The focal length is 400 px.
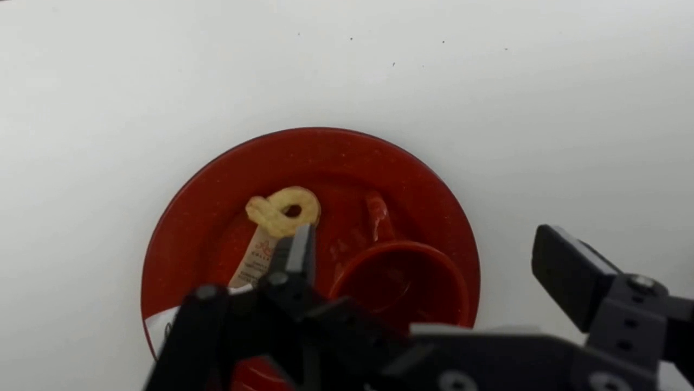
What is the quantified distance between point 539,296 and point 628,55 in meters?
0.214

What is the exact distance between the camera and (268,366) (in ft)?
1.057

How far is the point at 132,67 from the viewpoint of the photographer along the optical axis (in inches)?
10.94

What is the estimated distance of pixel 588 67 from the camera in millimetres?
322

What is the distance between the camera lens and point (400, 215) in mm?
310

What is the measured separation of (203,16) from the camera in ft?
0.913

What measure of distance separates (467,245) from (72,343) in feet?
1.024

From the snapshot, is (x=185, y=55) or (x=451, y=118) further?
(x=451, y=118)

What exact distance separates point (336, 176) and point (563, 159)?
19.2 cm

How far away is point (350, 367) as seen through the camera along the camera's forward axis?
0.082 m

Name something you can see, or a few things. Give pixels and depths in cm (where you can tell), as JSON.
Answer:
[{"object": "cup", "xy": [401, 271], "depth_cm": 32.5}, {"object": "ring-shaped snack", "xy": [293, 212]}]

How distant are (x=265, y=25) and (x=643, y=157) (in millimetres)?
330

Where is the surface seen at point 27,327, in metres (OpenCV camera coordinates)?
(-0.238, 0.098, 0.296)

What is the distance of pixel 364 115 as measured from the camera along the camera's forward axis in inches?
12.00

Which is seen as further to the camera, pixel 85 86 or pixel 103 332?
pixel 103 332

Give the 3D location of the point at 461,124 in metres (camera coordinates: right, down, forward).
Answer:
(0.091, -0.057, 0.316)

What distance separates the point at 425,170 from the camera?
0.974 feet

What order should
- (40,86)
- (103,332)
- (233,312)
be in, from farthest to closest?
(103,332)
(40,86)
(233,312)
